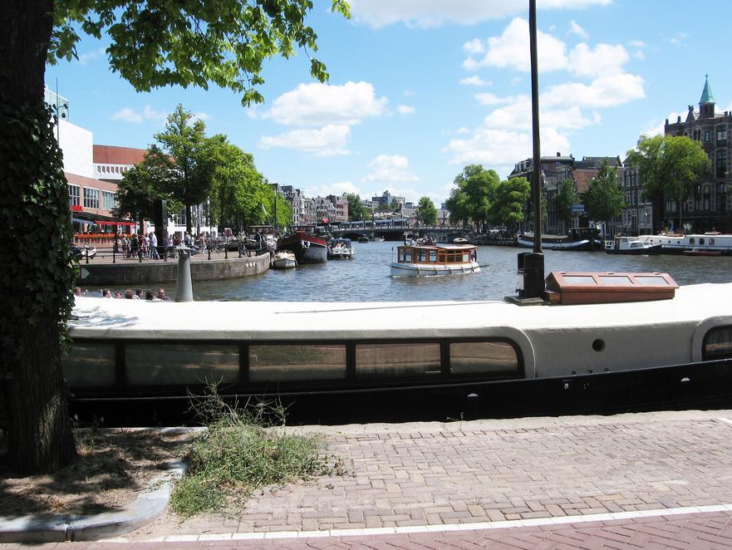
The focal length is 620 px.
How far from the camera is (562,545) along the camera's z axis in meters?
4.52

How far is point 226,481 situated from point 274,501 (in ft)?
1.83

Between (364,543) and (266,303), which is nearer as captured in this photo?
(364,543)

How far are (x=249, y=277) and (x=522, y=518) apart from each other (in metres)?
42.7

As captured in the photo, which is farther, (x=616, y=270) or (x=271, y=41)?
(x=616, y=270)

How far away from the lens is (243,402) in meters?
7.47

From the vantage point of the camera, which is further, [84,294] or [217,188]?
[217,188]

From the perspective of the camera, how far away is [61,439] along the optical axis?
220 inches

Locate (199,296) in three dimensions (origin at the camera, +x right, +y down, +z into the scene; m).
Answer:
(-9.03, 1.15, 33.72)

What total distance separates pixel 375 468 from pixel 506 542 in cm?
174

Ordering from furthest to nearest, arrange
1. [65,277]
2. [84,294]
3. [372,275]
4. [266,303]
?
1. [372,275]
2. [84,294]
3. [266,303]
4. [65,277]

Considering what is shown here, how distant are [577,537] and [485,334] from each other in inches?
134

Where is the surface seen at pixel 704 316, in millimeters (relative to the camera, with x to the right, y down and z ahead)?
(4672, 577, 8562)

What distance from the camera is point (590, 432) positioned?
714 centimetres

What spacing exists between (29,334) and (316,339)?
10.4ft

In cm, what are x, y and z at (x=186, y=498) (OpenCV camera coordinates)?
(-148, 184, 515)

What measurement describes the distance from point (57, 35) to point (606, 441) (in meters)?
7.85

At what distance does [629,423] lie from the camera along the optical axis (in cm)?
749

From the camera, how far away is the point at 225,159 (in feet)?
185

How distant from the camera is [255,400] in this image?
748cm

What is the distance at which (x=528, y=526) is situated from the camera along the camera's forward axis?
4.83 metres

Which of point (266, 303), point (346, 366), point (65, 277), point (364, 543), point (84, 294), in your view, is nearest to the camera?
point (364, 543)

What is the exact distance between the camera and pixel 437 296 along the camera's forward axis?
3772 centimetres
